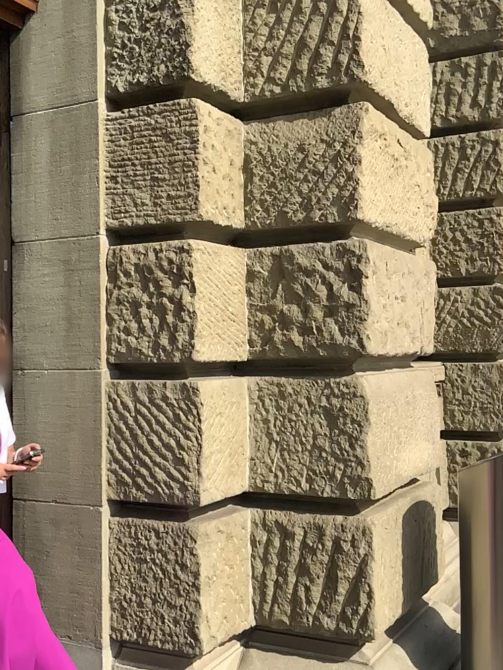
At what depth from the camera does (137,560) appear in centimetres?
301

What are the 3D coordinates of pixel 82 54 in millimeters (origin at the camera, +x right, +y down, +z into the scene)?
(-645, -1073, 3121)

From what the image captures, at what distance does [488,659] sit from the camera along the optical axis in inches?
119

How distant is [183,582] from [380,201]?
1559 millimetres

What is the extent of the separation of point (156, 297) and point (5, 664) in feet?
4.33

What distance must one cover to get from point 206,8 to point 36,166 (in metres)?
0.90

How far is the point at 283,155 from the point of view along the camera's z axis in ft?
10.3

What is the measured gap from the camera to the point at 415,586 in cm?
345

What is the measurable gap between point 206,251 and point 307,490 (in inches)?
37.8

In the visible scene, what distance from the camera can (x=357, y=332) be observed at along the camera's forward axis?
3015mm

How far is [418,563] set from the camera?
3477 millimetres

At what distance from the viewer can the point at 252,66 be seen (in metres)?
3.16

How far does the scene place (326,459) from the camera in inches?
121

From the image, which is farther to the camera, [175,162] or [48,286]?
[48,286]

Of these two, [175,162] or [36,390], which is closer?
[175,162]

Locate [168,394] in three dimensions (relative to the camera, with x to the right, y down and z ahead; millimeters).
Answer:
(-301, 213, 2971)

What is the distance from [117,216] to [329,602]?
63.7 inches

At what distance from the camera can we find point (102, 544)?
9.91 ft

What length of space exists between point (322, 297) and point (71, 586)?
144 centimetres

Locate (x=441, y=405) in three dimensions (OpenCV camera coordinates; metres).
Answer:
(0.84, 0.31, 3.68)
